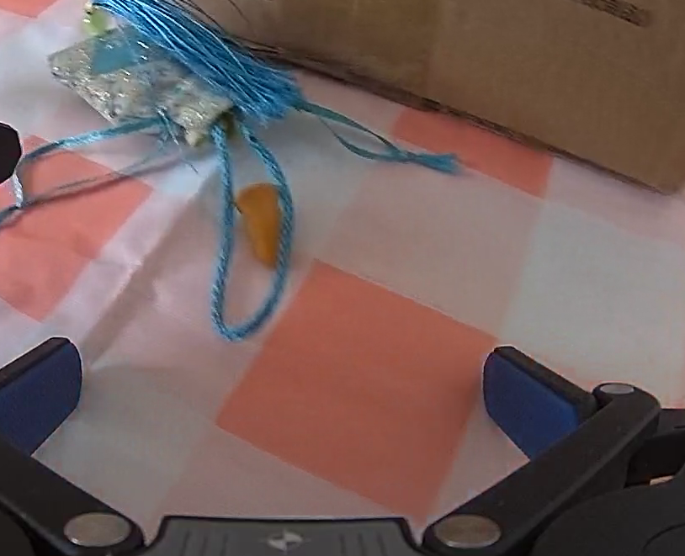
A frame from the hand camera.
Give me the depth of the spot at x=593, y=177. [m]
~0.202 m
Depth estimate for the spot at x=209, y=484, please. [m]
~0.137 m
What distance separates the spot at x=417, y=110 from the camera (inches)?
~8.4 in
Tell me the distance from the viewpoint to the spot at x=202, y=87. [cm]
~17.9 cm
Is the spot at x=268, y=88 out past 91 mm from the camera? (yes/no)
yes
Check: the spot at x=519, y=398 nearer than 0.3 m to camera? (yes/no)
yes
